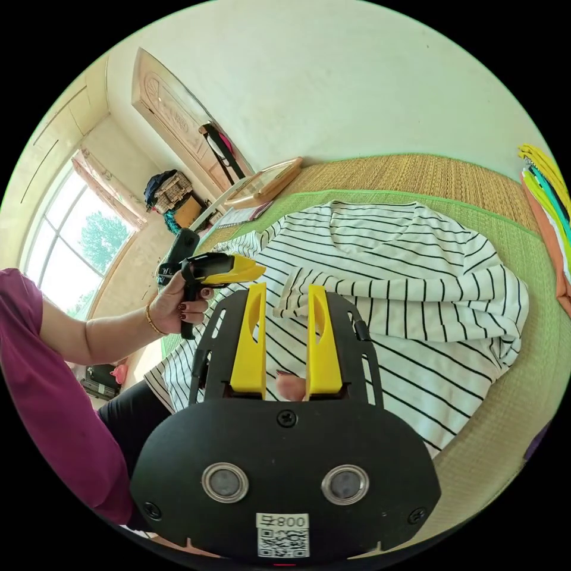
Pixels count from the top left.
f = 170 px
Pixel 348,207 and pixel 155,266: which of them is farther from the lens?
Pixel 155,266
Is pixel 199,314 or pixel 163,249 the nearer one?
Pixel 199,314
What's the as-the-crow-flies distance from pixel 327,301 to pixel 348,207? Measure in m.
0.348m
Compute the depth of pixel 284,148 in camera coordinates. Measure in m.
0.652m
Taking depth into account, what's the distance between pixel 349,147 and pixel 163,249? Measure in m.
3.016m
